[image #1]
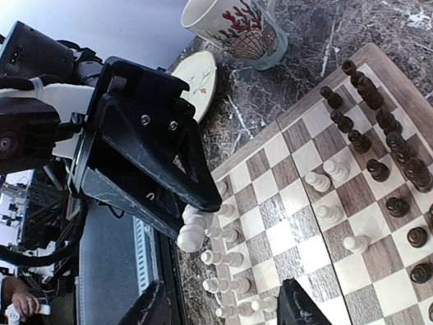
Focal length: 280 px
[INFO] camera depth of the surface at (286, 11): 405 mm.
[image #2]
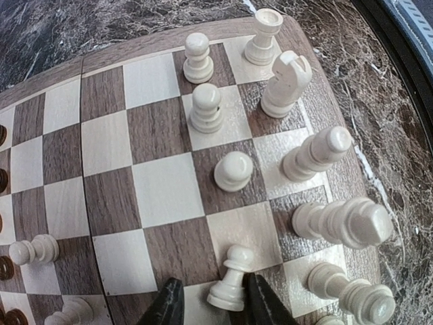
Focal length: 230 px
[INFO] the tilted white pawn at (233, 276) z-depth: 89 mm.
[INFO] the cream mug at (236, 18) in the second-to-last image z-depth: 316 mm.
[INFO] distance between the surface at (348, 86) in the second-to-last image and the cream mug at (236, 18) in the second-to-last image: 161 mm.
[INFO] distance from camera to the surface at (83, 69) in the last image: 122 mm.
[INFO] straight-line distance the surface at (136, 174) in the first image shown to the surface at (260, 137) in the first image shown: 199 mm.
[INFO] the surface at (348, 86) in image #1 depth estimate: 257 mm.
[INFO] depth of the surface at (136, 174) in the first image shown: 169 mm.
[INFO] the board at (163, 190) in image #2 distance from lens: 106 mm.
